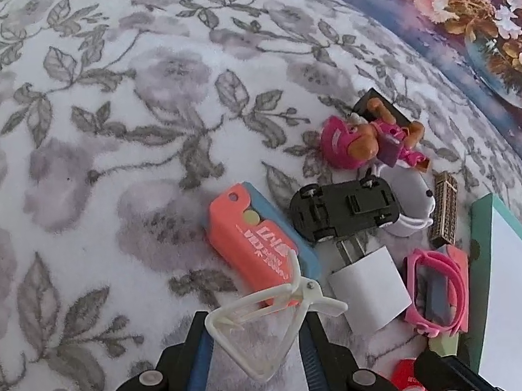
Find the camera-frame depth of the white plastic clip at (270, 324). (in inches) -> 6.7 in.
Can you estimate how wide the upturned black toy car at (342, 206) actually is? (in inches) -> 1.4 in.
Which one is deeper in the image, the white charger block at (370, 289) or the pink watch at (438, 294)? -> The pink watch.
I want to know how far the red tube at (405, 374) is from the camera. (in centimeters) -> 17.4 cm.
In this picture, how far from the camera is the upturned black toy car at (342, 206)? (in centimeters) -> 18.5 cm.
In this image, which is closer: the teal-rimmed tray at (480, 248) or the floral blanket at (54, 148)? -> The floral blanket.
